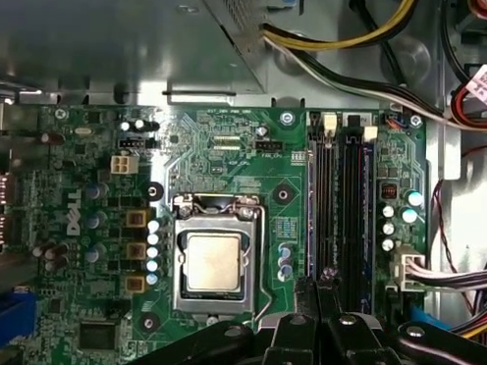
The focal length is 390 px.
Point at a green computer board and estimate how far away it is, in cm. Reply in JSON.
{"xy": [156, 217], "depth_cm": 22.2}
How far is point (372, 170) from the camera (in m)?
0.21
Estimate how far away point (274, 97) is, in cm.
23.4
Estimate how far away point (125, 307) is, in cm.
22.1
